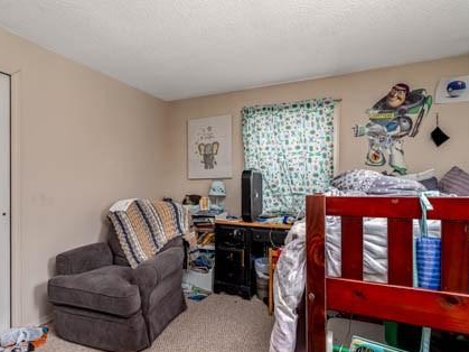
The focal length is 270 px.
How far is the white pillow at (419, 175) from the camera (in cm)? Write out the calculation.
Opposite edges: (399, 177), (434, 169)
Real size ~ 32.6 cm
Apparent size = sqrt((434 - 399)**2 + (177 - 169)**2) = 36 px
Distance from the camera = focal length * real size / apparent size = 270 * 32.6 / 36 = 244.5 cm
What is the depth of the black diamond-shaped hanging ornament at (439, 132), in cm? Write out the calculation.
Opposite edges: (436, 113), (448, 139)
Real size ~ 26.0 cm
Apparent size = sqrt((448 - 436)**2 + (139 - 113)**2) = 29 px
Distance from the camera = focal length * real size / apparent size = 270 * 26.0 / 29 = 242.1 cm
